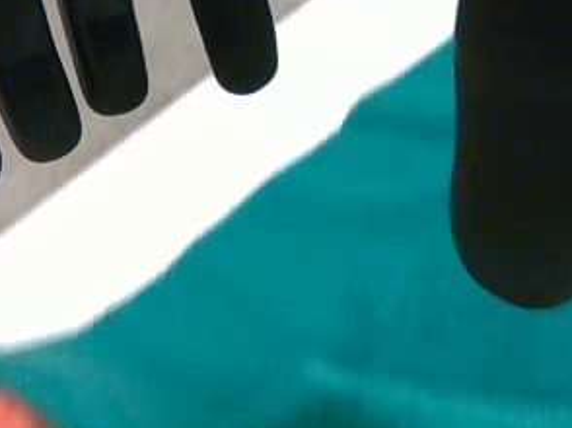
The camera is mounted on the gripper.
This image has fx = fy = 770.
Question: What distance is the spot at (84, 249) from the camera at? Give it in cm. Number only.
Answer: 55.3

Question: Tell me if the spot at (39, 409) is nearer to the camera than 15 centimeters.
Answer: No.

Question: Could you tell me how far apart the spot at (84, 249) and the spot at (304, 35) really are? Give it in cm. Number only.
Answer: 29.6

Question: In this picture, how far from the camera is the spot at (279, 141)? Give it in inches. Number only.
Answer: 21.1

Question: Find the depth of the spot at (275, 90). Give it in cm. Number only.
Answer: 62.7

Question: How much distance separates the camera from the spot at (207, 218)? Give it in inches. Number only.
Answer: 19.2

